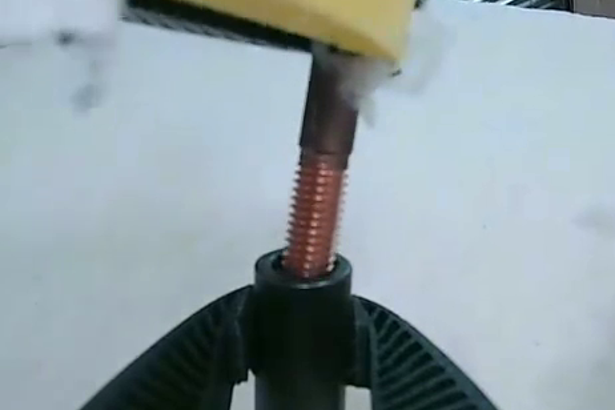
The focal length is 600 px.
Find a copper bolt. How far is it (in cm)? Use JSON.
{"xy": [328, 132], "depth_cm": 10.8}
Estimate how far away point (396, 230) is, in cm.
24.1
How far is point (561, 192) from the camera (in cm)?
24.9
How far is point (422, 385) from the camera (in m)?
0.097
